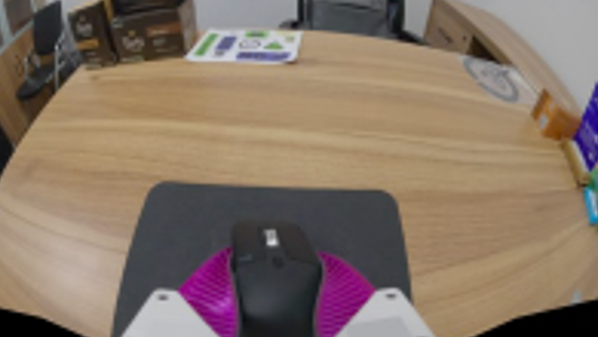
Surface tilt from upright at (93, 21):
1°
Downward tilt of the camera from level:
52°
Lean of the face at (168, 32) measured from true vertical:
0°
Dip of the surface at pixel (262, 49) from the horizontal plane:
1°
